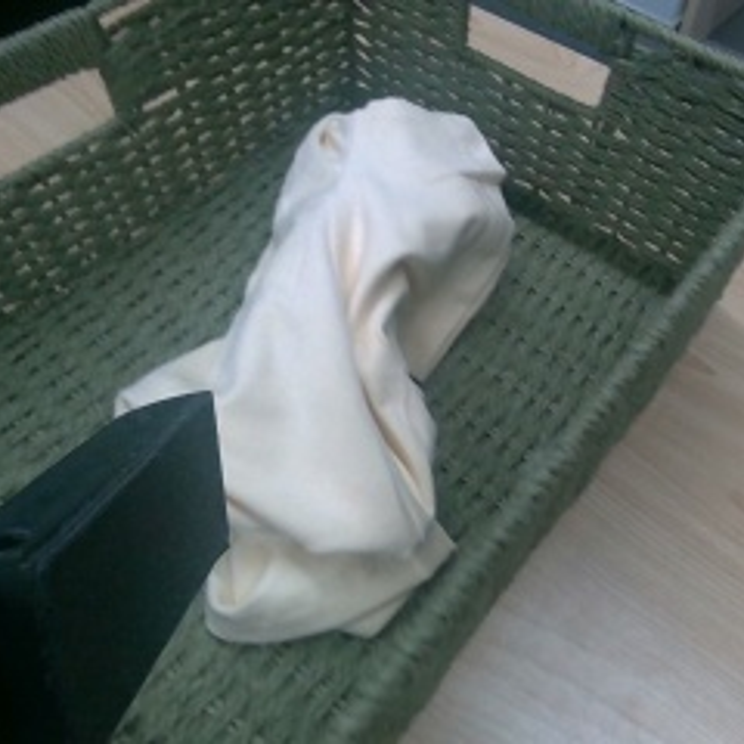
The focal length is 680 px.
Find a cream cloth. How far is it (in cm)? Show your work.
Pixel: (376, 271)
Endpoints: (252, 641), (353, 114)
Size in the image = √((353 - 252)² + (641 - 114)²) = 537 px
Actual size ≈ 20.9 cm
Distance from the camera = focal length · actual size / size in the image = 680 · 20.9 / 537 = 26.5 cm
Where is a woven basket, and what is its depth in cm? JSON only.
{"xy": [7, 296], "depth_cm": 30.4}
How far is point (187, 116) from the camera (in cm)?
32.8
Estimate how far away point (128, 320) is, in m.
0.320
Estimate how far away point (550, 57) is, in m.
0.467
